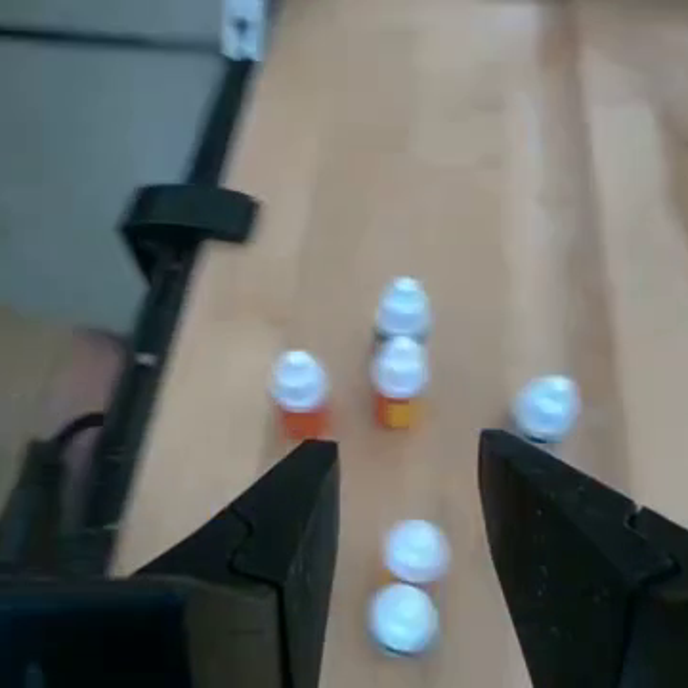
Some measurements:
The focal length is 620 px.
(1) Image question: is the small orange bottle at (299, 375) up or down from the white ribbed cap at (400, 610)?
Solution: up
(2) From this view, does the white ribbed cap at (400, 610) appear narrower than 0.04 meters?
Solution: yes
